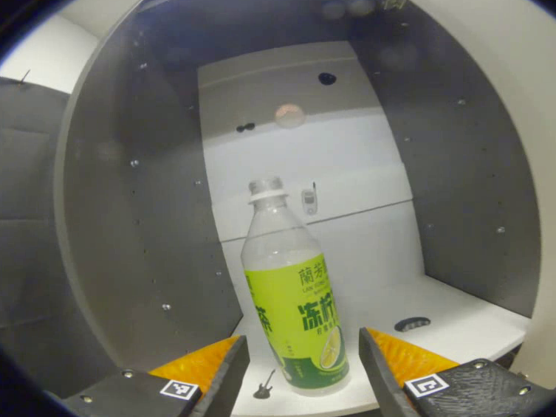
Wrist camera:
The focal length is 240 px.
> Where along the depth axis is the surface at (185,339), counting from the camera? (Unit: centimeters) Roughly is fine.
About 21 centimeters from the camera.
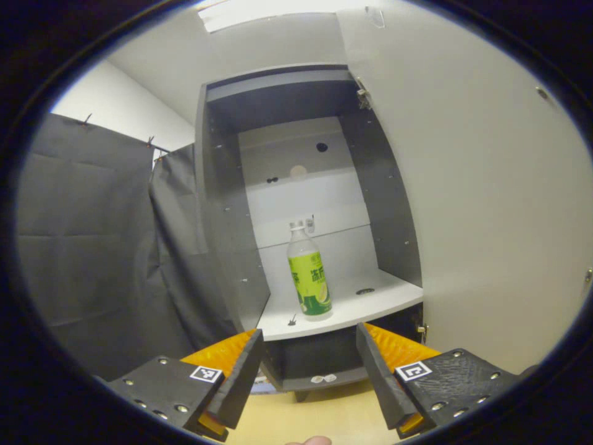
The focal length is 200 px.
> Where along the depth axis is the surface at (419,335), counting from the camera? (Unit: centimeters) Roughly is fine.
About 33 centimeters from the camera.
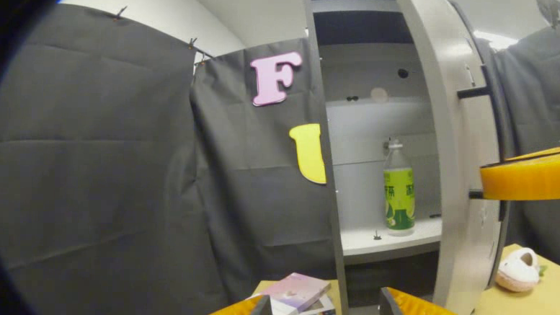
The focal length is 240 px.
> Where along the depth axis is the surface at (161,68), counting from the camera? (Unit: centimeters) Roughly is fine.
About 103 centimeters from the camera.
